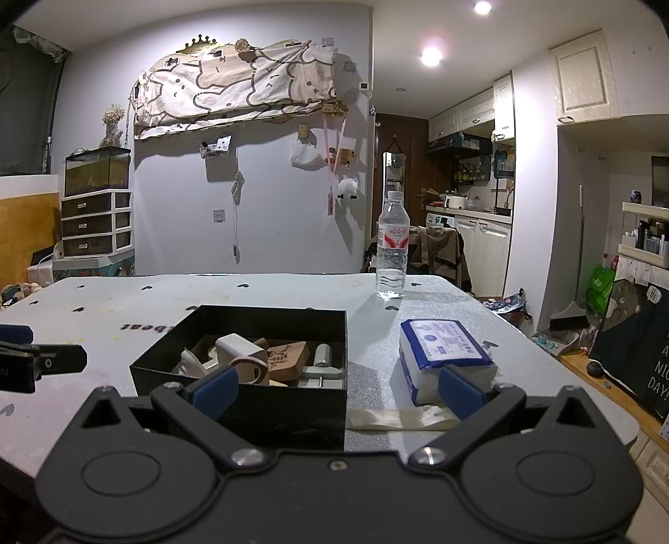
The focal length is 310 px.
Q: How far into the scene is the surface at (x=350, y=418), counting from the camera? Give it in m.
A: 0.284 m, roughly.
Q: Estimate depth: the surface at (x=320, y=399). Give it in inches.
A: Depth: 8.8 in.
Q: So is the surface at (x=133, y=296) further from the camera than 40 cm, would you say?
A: Yes.
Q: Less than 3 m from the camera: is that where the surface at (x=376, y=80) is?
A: Yes.
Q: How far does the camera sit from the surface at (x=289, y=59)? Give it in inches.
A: 42.9 in.
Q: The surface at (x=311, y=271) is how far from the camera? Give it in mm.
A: That's 1395 mm.
